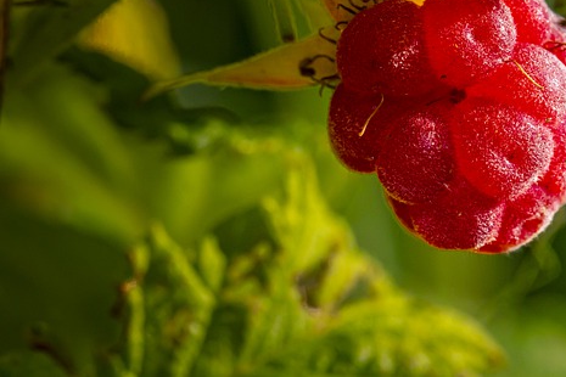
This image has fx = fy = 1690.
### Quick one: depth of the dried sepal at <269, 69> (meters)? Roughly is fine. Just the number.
0.09

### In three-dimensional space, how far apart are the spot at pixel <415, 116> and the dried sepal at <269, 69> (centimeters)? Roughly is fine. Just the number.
1

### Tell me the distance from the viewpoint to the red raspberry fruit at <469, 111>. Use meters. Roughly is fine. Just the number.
0.09

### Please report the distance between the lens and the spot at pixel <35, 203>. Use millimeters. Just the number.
127

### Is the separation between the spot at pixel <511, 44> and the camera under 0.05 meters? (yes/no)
No

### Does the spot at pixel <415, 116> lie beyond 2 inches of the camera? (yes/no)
Yes

